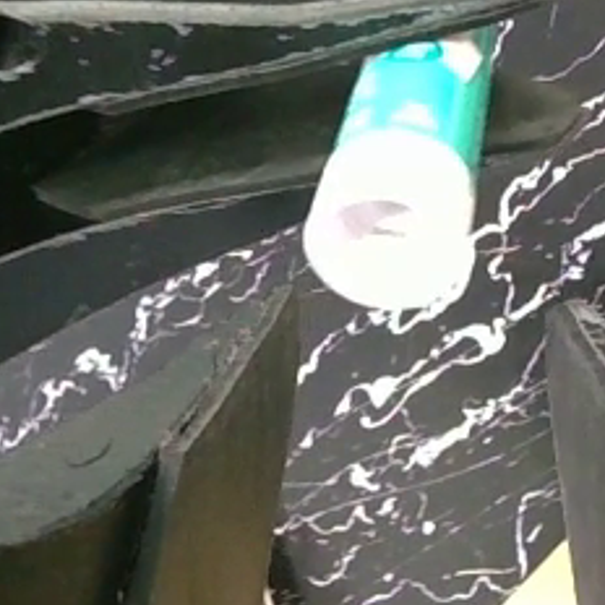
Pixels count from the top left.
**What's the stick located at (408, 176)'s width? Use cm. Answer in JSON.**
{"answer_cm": 1.9}

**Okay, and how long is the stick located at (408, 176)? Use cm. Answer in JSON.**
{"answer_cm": 3.8}

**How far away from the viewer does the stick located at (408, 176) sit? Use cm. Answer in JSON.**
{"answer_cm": 12.2}

